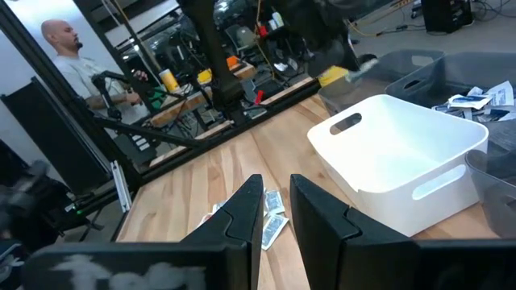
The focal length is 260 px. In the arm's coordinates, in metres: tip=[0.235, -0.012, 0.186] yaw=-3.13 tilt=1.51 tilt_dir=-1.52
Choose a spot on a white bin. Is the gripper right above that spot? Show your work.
White bin: pixel (393, 158)
Going straight down, the gripper lands: below the picture
Offset right in the picture ≈ 0.113 m
Offset up in the picture ≈ 0.258 m
Picture right, in the arm's axes = (cos(yaw), sin(yaw)) = (cos(-3.13), sin(-3.13)) = (-1.000, -0.012)
Picture up, in the arm's axes = (-sin(yaw), cos(yaw)) = (0.012, -1.000)
Move = offset right · picture right + offset up · picture up = 0.113 · (-1.000, -0.012) + 0.258 · (0.012, -1.000) = (-0.110, -0.259) m
New position = tip + move = (0.235, -0.012) + (-0.110, -0.259) = (0.125, -0.271) m
Distance to move = √((-0.110)² + (-0.259)²) = 0.281 m
Lined up (within 0.02 m)? 0.281 ≥ 0.02, so no
